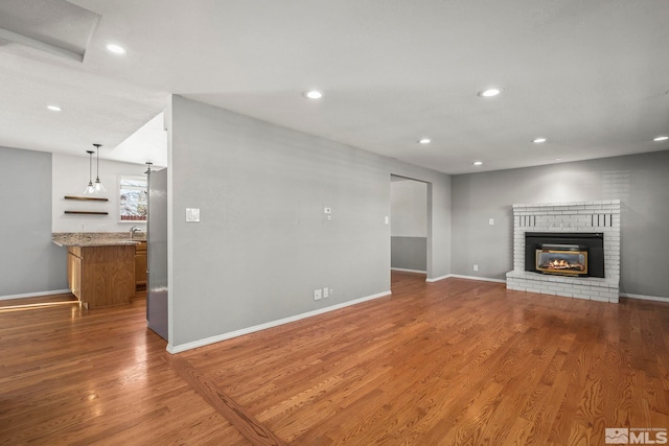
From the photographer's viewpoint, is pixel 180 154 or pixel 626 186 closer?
pixel 180 154

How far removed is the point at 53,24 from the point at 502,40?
290 cm

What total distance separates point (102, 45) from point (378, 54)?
1885 mm

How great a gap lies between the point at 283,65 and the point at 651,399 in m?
3.53

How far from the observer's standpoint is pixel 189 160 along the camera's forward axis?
304 cm

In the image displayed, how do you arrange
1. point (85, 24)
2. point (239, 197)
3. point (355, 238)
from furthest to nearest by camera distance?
point (355, 238) > point (239, 197) > point (85, 24)

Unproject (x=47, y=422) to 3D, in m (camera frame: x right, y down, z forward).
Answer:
(-1.75, 1.22, 1.91)

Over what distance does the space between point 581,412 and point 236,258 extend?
308 centimetres

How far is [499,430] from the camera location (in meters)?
1.84

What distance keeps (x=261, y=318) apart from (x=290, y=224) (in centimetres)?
116

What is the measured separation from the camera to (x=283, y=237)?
3.81 metres

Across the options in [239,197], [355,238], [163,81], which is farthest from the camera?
[355,238]

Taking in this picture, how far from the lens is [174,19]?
1.83 metres

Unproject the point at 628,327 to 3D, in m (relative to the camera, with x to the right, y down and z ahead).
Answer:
(3.48, 1.24, 3.70)

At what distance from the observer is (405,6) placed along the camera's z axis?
1.71 meters

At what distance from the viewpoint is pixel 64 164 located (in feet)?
18.3

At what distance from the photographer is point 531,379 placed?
2.45 metres

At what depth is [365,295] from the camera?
16.3ft

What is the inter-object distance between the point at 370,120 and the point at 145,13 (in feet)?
7.80

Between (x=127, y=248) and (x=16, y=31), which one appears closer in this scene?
(x=16, y=31)

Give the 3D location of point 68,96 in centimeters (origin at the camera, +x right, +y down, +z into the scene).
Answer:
(-259, -123, 305)

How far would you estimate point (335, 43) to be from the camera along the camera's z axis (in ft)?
6.79

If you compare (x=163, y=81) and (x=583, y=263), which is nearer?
(x=163, y=81)
